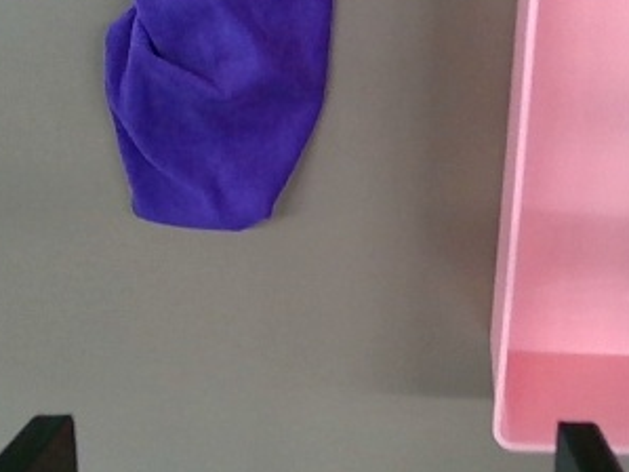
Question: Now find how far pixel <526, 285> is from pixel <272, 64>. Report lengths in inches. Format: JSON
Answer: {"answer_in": 9.2}

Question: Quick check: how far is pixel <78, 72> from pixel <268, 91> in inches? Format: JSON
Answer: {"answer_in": 5.2}

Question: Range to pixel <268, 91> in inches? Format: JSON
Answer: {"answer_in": 20.1}

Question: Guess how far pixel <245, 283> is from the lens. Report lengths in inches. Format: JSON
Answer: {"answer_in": 23.3}

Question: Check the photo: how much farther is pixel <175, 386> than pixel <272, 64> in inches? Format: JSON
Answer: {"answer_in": 5.0}

